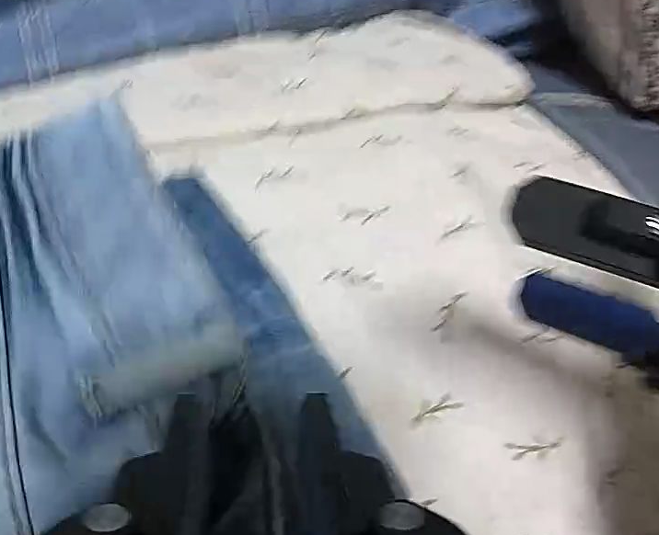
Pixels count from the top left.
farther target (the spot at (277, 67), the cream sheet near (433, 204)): The spot at (277, 67).
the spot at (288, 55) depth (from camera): 15.8 inches.
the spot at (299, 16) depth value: 16.3 inches.
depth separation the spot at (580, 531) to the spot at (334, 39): 8.2 inches.
